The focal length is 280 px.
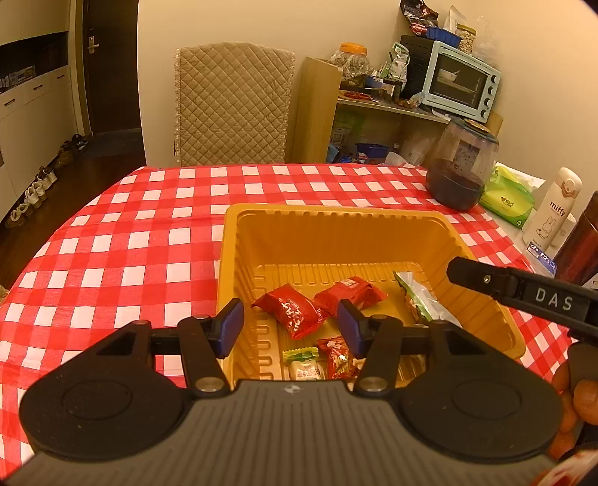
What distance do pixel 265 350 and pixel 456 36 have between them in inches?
50.14

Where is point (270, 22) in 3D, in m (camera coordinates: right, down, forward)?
(-0.089, -0.895, 0.917)

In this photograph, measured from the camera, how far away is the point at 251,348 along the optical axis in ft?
0.724

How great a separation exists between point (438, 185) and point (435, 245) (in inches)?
8.01

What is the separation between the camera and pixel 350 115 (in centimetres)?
125.6

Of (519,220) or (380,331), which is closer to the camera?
(380,331)

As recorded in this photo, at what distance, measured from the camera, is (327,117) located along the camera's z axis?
91.2 centimetres

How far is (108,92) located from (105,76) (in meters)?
0.190

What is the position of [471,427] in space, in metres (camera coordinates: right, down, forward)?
(0.037, 0.040, 0.038)

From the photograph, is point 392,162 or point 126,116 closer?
point 392,162

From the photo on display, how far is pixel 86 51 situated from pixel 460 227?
324.6 cm

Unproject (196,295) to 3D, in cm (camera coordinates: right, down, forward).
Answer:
(-9.9, 6.1, 27.2)

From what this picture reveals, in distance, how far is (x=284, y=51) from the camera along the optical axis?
0.858 meters

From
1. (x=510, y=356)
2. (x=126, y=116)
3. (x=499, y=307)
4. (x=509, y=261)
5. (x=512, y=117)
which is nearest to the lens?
(x=510, y=356)

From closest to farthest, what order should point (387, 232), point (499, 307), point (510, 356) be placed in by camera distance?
point (510, 356) → point (499, 307) → point (387, 232)

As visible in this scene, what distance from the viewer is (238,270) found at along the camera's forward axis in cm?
23.9

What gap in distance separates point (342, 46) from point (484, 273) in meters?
1.140

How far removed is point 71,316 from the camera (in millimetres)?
220

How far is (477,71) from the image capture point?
35.16 inches

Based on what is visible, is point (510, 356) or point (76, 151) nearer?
point (510, 356)

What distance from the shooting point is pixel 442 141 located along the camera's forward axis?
0.446 meters

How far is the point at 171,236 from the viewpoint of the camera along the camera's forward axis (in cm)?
33.1

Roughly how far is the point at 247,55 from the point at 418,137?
86.9 centimetres
